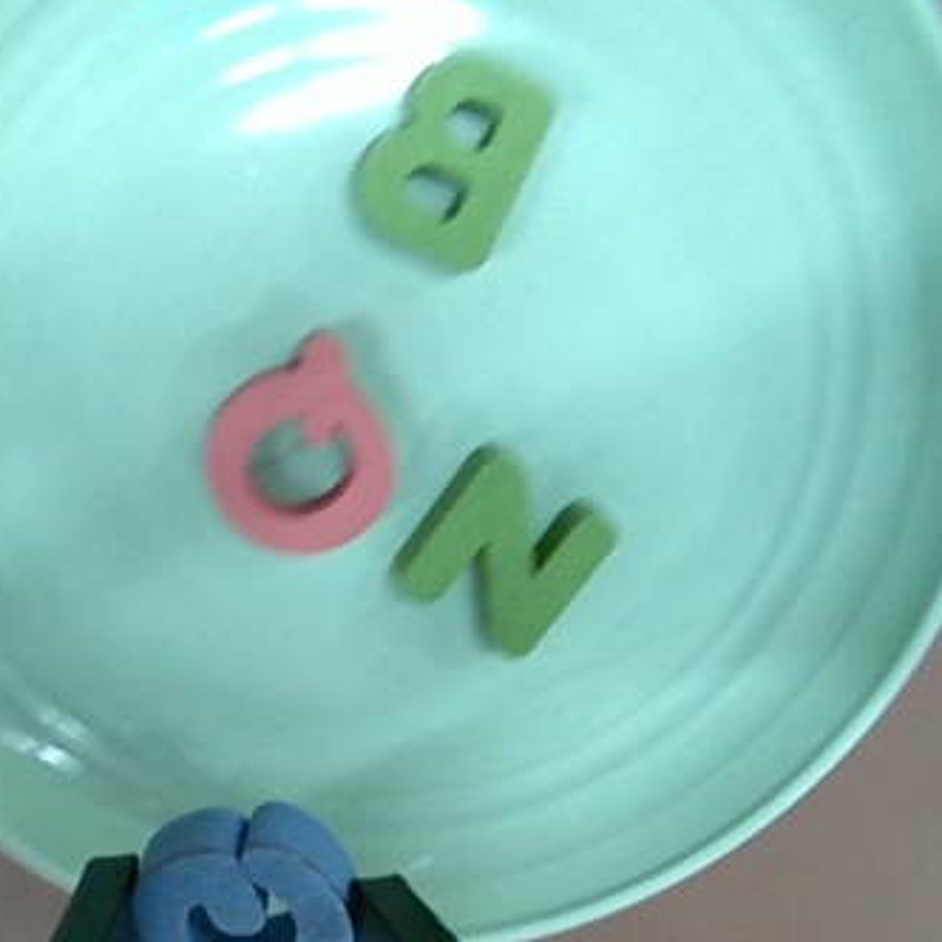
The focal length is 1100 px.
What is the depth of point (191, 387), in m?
0.191
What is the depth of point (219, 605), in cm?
20.4
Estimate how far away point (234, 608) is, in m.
0.204
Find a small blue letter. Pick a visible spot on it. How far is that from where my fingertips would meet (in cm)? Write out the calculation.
Where the fingertips would meet: pixel (255, 915), depth ≈ 16.4 cm
Small blue letter: pixel (242, 909), depth ≈ 14.6 cm
Ahead = object depth - fingertip depth = 14.6 - 16.4 = -1.8 cm
Right of the fingertips ≈ 0.0 cm
Down from the fingertips ≈ -0.7 cm
Distance = sqrt(ahead^2 + right^2 + down^2) = sqrt((-1.8)^2 + 0.0^2 + (-0.7)^2) = 1.9 cm
